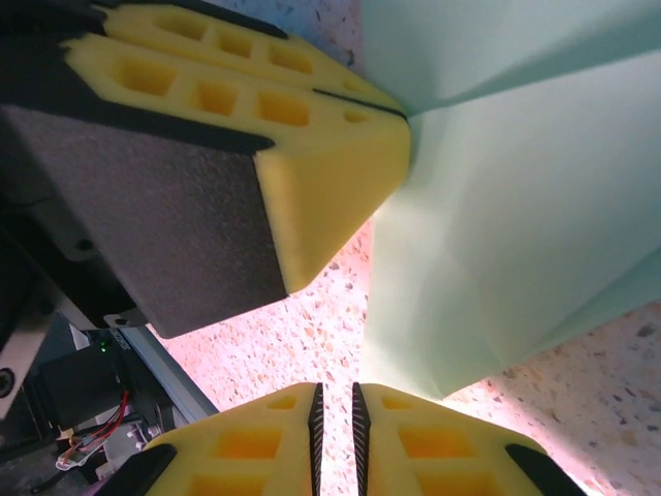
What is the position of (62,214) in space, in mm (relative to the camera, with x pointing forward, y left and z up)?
(73, 49, 7)

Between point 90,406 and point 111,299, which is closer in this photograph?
point 111,299

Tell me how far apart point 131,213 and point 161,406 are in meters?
0.302

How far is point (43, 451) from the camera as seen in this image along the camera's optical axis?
1.048 feet

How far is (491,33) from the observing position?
75 mm

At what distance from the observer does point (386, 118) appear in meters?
0.082

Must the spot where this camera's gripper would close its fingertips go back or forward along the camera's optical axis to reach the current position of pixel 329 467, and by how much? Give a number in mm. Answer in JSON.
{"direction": "forward", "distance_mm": 70}

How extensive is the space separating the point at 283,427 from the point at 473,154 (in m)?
0.065

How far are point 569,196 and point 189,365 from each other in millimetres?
246

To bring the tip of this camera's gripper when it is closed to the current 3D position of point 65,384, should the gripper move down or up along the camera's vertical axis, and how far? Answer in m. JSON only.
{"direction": "down", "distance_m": 0.077}

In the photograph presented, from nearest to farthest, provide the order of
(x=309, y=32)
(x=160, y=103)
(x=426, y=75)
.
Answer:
(x=160, y=103) < (x=426, y=75) < (x=309, y=32)

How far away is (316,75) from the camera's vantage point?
0.279 ft

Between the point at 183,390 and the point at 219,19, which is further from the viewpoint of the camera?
the point at 183,390

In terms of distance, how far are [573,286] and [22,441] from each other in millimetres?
391

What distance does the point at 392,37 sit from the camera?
9.0cm

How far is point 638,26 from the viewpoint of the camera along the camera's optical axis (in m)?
0.060

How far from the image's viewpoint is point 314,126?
71mm

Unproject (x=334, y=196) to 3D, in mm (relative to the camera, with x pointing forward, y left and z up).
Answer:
(75, 0, 10)

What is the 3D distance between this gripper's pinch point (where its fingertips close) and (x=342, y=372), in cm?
4.7

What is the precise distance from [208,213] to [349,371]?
0.088m

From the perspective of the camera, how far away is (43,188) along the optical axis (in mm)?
68

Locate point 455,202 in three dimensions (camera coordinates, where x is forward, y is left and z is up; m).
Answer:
(0.090, -0.028, 0.011)

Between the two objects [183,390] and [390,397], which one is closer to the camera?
[390,397]

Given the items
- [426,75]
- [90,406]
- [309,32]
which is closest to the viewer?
[426,75]

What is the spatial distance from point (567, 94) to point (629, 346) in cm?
4.6

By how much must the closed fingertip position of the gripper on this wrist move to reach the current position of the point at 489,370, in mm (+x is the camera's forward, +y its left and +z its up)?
(3, -36, 6)

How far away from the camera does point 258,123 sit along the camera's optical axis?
0.066m
